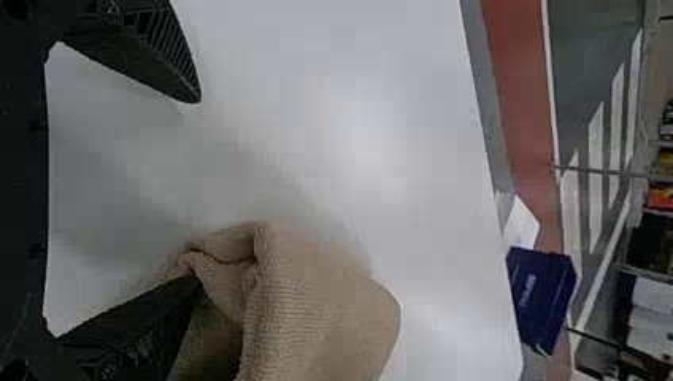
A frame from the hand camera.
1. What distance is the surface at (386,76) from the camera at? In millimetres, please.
I'd estimate 301 mm.
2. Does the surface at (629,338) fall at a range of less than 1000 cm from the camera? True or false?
True
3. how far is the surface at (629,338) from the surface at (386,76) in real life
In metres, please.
It's about 8.619 m.
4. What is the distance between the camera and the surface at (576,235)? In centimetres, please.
The surface at (576,235) sits about 410.5 cm away.
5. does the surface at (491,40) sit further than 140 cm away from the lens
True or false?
True
